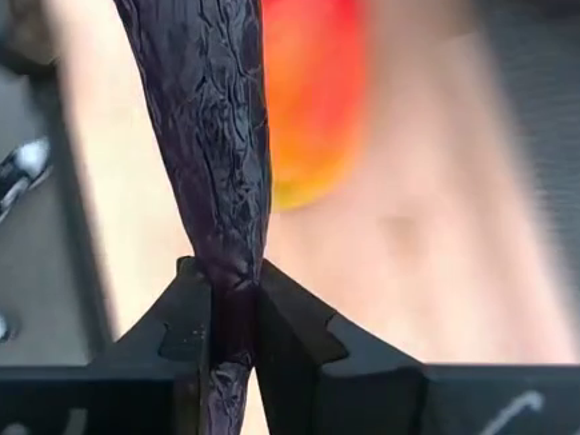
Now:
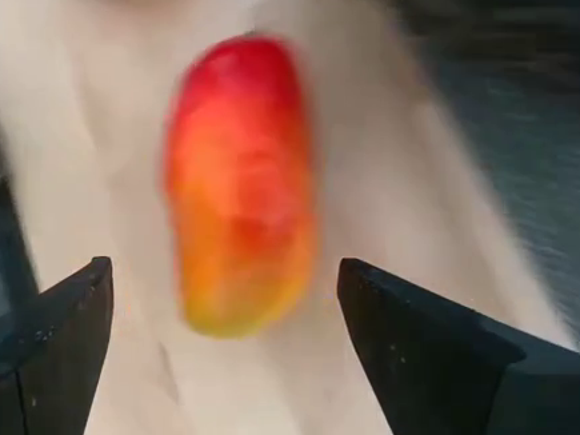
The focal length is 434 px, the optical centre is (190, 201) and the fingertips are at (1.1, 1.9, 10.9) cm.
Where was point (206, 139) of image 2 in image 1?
[285, 26]
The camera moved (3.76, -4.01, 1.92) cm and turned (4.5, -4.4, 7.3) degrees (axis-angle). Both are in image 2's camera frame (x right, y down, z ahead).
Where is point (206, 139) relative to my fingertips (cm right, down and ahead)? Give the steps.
Match in image 1: (285, 26)
Lens distortion: small
Without the rotation = (285, 26) rotated by (-4.5, 4.4, -7.3) degrees = (296, 49)
Parallax in x = 296 − 206 = 90 px
Pixels from centre = 296 − 190 = 106 px
Depth = (focal length × move right − pixels from centre × move ahead) / parallax = (434 × 3.76 − 106 × 1.92) / 90 = (1631.84 − 203.52) / 90 = 1428.32 / 90 = 15.9 cm
Right of the camera = (x − centre x) × depth / focal length = (206 − 190) × 15.9 / 434 = 0.6 cm
Down from the camera = (y − centre y) × depth / focal length = (139 − 201) × 15.9 / 434 = -2.3 cm
Offset = (right, down, depth) − fingertips = (0.6, -2.3, 15.9) − (1.1, 1.9, 10.9) = (-0.5, -4.2, 5.0) cm
Would closing now pinch that exact spot? no
